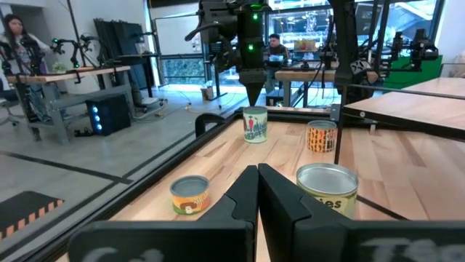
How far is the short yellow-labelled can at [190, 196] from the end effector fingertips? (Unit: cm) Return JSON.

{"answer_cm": 26.9}

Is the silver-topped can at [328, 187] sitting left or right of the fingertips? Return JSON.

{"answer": "right"}

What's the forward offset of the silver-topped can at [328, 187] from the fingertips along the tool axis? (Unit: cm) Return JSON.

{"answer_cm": 12.1}

